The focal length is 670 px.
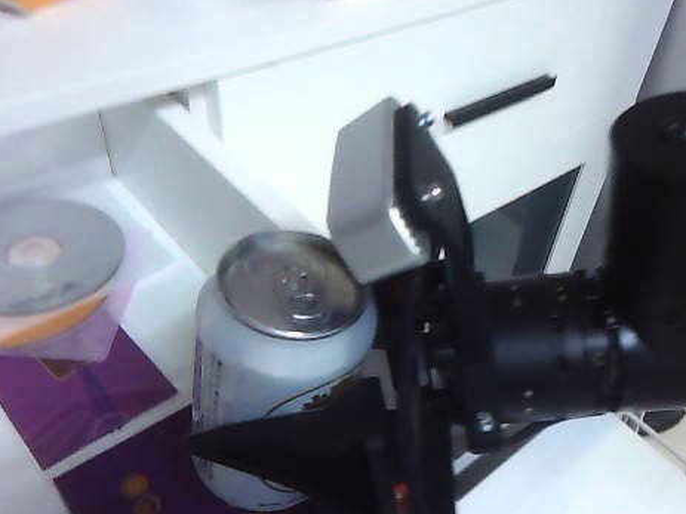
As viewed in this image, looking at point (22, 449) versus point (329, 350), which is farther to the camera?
point (22, 449)

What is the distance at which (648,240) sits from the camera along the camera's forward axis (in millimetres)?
197

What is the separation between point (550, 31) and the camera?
65.7cm

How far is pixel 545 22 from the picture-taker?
2.106 ft

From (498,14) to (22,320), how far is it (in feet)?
1.47

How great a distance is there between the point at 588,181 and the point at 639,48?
0.19 meters

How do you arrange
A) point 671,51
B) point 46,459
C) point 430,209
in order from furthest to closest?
point 671,51, point 46,459, point 430,209

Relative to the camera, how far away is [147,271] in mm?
501

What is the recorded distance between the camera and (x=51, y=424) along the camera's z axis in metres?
0.40

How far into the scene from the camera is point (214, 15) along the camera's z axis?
1.543ft

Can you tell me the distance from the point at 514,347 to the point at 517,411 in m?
0.02

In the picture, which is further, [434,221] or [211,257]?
[211,257]

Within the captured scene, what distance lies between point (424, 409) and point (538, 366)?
43mm

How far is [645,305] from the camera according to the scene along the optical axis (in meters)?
0.21

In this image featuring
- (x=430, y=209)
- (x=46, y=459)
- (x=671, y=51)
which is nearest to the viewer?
(x=430, y=209)

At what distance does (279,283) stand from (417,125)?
82 millimetres

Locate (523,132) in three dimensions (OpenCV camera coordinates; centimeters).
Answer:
(19.9, -13.8, 73.4)

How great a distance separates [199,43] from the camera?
1.446ft

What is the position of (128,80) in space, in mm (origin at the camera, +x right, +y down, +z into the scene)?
(-124, -102, 411)

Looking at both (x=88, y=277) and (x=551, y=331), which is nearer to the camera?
(x=551, y=331)

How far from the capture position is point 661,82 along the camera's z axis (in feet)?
2.72

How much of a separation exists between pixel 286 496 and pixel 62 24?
0.33 metres

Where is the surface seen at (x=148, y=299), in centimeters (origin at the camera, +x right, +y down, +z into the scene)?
(-13.6, 3.1, 48.8)
